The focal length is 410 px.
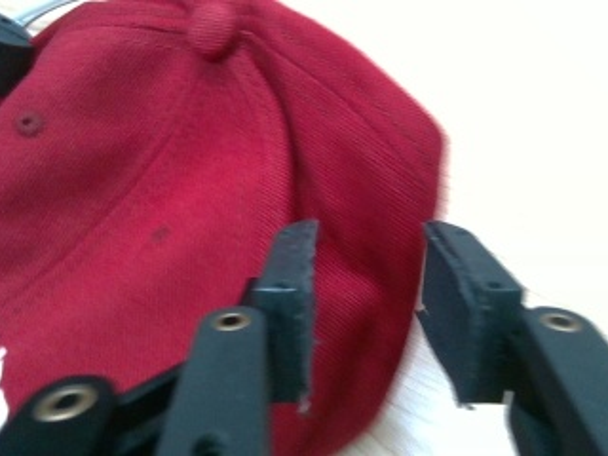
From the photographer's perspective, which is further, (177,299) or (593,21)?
(593,21)

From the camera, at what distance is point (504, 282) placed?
0.071 meters

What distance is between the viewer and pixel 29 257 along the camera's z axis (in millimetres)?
116

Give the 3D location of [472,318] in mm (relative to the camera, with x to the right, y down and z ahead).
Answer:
(29, 16, 70)

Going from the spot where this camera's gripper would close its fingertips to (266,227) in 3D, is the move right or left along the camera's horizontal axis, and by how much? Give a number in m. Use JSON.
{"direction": "left", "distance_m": 0.026}

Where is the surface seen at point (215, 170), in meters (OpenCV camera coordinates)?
(-0.024, -0.016, 0.115)

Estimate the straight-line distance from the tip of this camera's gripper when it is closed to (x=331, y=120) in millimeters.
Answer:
40

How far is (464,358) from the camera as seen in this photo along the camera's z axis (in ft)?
0.241

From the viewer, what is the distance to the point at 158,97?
5.26 inches

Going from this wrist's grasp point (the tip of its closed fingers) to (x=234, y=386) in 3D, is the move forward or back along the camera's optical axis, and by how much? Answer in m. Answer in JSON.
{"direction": "back", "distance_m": 0.059}

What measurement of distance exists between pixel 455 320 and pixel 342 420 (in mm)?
62

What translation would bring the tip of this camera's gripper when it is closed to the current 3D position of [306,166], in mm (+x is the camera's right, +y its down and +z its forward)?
(-16, -23, 3)

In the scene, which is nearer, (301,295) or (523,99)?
(301,295)

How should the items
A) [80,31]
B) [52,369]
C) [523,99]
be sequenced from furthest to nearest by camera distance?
[523,99] → [80,31] → [52,369]

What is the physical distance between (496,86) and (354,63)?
0.622 ft

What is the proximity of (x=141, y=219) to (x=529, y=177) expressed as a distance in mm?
190

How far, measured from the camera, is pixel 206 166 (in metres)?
0.118

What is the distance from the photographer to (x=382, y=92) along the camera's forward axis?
0.351 feet

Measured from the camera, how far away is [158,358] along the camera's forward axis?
3.77 inches

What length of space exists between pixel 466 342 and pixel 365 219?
40 mm

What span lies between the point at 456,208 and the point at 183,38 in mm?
142

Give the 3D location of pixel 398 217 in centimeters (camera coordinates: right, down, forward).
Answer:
(2.3, -0.3, 9.9)

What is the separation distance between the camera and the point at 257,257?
10.0cm

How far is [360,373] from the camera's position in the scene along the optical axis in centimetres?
11.4

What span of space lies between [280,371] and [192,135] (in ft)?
0.260

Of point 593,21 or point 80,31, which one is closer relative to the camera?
point 80,31

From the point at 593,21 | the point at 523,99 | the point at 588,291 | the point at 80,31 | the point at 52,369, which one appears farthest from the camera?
the point at 593,21
